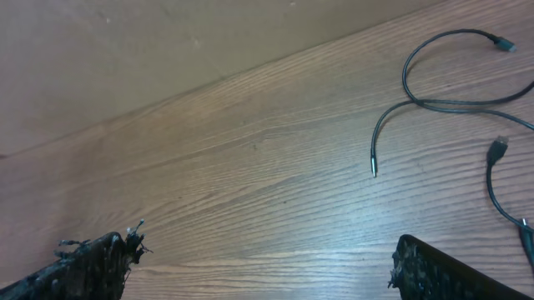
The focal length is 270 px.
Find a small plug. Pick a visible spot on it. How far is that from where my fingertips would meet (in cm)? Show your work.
Where the fingertips would meet: at (264, 247), depth ≈ 9.5 cm
Small plug: at (505, 45), depth ≈ 39.9 cm
Forward = object depth - fingertip depth = 39.9 - 9.5 = 30.4 cm
Right of the fingertips ≈ 35.8 cm
Down from the fingertips ≈ -18.9 cm
Straight-line distance = √(forward² + right² + down²) = √(30.4² + 35.8² + (-18.9)²) = 50.6 cm
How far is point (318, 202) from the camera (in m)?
0.436
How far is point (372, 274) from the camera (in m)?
0.373
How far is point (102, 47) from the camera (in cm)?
50.3
